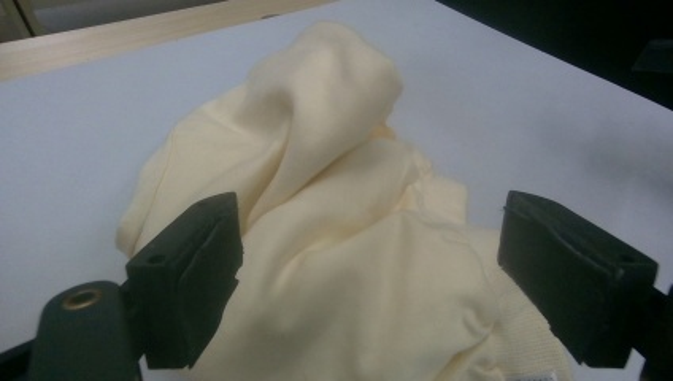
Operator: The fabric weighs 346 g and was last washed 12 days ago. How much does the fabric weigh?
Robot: 346 g
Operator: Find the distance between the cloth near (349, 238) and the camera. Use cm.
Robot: About 14.9 centimetres
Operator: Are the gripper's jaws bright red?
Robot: No, they're dark, nearly black.
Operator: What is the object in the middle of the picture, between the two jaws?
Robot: A crumpled cloth or garment
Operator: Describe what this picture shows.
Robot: A crumpled pale yellow piece of fabric lies on a light-coloured tabletop, with the two dark jaws of a gripper on either side in the foreground.
